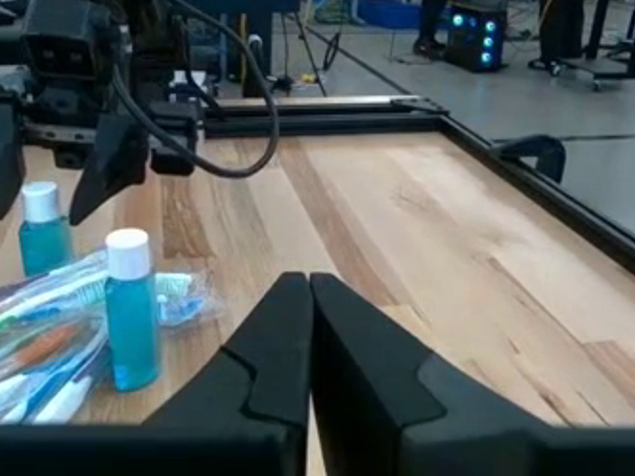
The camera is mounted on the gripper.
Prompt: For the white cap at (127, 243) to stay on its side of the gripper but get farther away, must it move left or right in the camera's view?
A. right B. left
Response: B.

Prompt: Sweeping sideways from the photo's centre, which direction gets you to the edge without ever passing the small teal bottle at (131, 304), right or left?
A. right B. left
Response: A.

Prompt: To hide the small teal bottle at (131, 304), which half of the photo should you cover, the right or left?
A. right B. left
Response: B.

